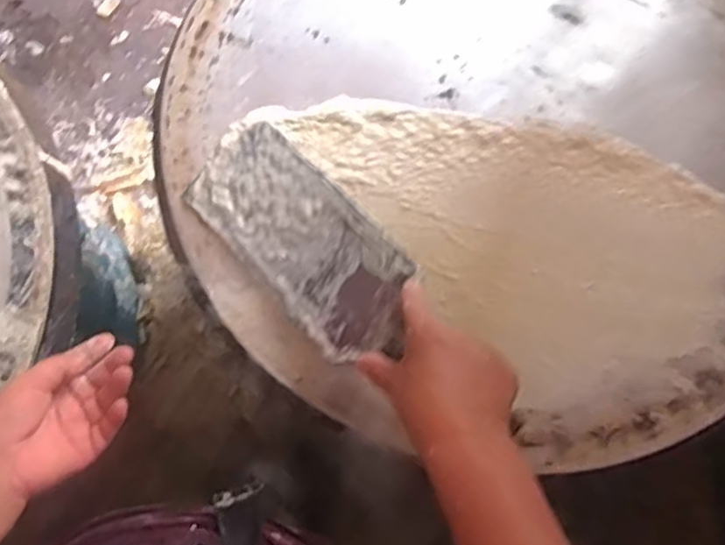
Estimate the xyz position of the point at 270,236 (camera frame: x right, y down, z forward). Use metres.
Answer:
(-0.085, -0.034, 0.610)

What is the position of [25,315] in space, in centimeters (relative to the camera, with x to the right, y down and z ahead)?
(-31.3, 4.1, 60.8)

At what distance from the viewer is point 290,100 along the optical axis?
0.64 meters

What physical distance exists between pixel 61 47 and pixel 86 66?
74mm

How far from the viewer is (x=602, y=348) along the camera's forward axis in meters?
0.63

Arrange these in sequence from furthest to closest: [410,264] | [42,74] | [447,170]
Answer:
[42,74] → [447,170] → [410,264]

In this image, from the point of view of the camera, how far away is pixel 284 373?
60.5 centimetres

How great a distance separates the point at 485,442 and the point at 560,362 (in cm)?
20.9

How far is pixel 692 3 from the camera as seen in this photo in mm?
711

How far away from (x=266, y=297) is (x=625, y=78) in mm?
411

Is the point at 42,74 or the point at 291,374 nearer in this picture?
the point at 291,374

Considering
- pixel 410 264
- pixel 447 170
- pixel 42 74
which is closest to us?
pixel 410 264

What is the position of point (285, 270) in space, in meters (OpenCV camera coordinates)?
(-0.070, -0.003, 0.601)

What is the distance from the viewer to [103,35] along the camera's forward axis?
1.43 meters

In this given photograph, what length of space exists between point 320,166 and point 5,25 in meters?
1.19

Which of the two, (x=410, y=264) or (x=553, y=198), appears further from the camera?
(x=553, y=198)

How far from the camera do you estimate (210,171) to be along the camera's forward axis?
2.054 ft

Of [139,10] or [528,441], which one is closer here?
[528,441]

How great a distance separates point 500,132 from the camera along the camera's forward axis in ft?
2.15

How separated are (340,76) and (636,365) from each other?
1.202 ft

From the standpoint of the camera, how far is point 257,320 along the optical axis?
607 mm

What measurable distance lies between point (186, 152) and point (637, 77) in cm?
44.8

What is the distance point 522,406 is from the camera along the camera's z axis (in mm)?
614
